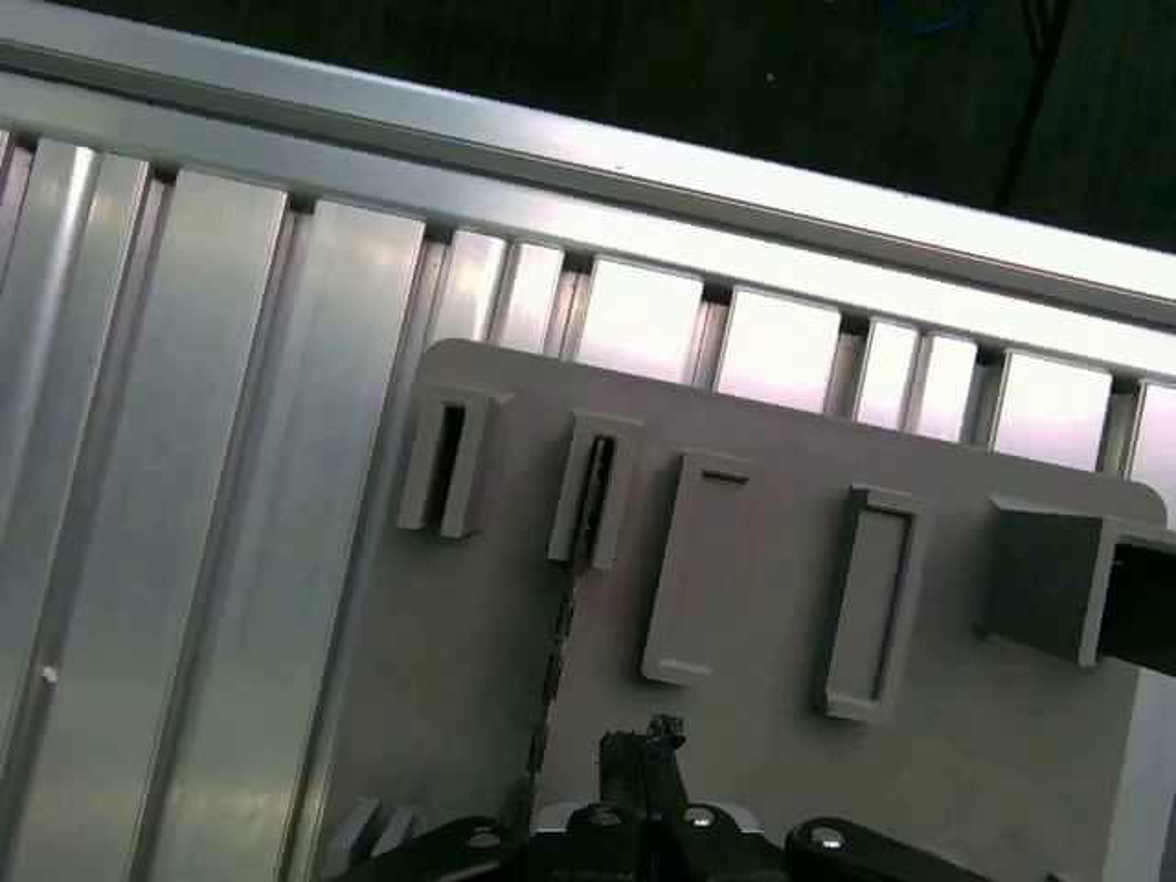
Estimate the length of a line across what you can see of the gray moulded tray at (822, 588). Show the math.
Physical size ~ 20.6 cm
Edges: (378, 571), (1126, 725)
Size in the image = sqrt((1126 - 378)**2 + (725 - 571)**2) = 764 px
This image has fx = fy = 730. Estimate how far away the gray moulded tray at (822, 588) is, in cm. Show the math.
Distance from the camera = focal length * physical size / size in the image = 730 * 20.6 / 764 = 19.7 cm
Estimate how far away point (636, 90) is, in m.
1.024
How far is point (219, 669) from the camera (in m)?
0.196
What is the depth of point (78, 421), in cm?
19.6
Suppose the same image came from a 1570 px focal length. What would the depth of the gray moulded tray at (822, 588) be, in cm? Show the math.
Distance from the camera = focal length * physical size / size in the image = 1570 * 20.6 / 764 = 42.3 cm
